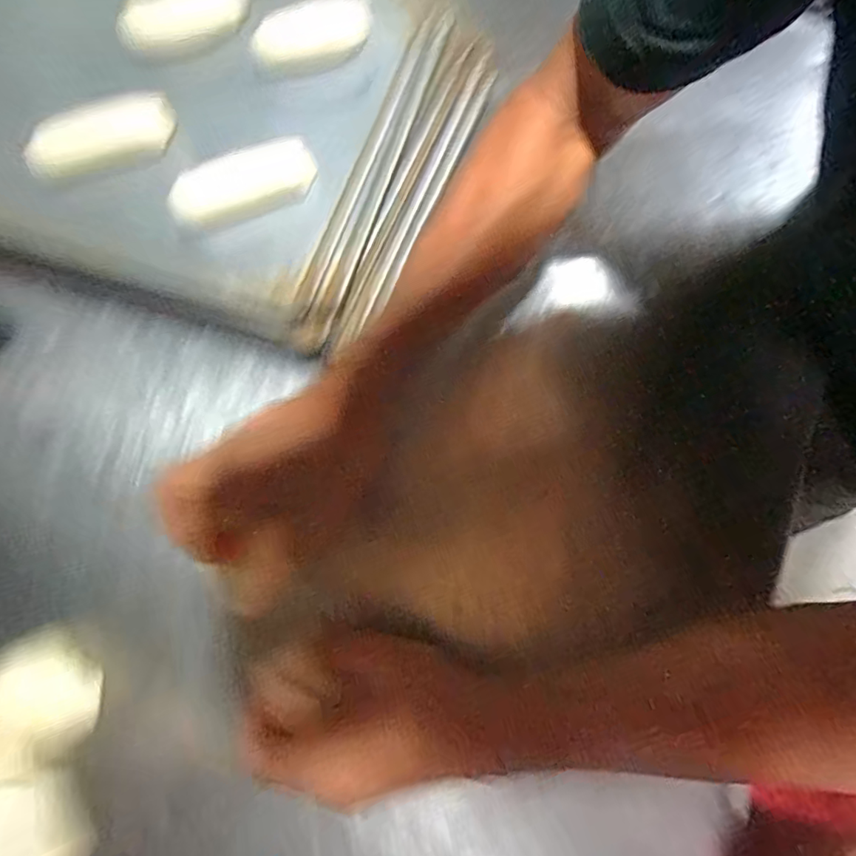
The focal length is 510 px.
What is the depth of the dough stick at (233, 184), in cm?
39.2
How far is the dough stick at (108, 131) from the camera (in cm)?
40.0
